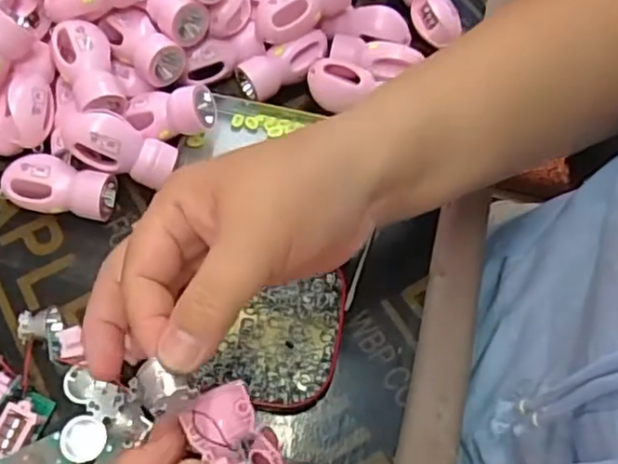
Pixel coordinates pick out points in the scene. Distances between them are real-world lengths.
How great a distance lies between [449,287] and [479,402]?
0.07 m

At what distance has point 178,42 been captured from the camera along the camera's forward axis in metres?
0.41

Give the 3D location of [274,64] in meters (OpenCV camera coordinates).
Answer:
(-0.023, -0.113, 0.429)

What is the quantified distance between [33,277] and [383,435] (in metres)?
0.23

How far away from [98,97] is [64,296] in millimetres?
122

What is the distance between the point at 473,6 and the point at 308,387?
0.33 meters

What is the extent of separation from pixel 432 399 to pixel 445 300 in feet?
0.20

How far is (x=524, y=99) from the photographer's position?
0.30 meters

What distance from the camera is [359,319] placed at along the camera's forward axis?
15.14 inches

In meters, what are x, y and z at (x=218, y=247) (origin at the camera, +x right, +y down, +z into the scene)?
(-0.035, 0.006, 0.244)

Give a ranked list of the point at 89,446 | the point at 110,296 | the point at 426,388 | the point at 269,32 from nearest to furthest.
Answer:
the point at 110,296 < the point at 89,446 < the point at 426,388 < the point at 269,32

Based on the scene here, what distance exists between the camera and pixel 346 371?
36.9 cm

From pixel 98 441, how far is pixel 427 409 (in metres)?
0.18

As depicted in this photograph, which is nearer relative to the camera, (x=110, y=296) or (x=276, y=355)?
(x=110, y=296)

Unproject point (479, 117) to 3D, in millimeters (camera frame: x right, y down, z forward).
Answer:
(78, -52, 291)

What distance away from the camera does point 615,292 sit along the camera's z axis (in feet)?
0.79

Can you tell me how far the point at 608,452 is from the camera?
23.5 cm

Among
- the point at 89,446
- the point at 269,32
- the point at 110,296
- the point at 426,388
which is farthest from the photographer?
the point at 269,32

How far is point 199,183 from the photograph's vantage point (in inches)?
10.25

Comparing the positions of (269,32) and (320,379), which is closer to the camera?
(320,379)

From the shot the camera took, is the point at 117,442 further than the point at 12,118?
No

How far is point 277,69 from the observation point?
430mm

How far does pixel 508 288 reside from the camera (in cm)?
39.9
